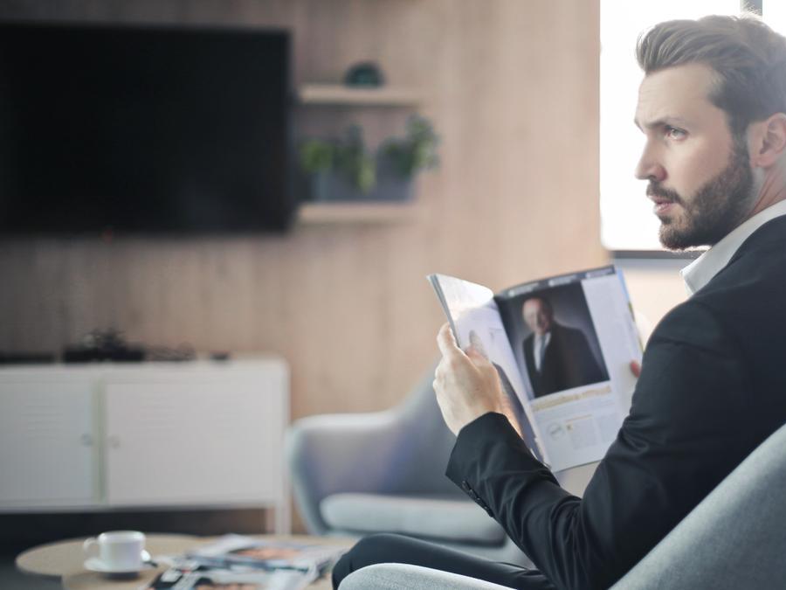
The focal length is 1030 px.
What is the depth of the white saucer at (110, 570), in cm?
197.5
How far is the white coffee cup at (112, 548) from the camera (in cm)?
197.2
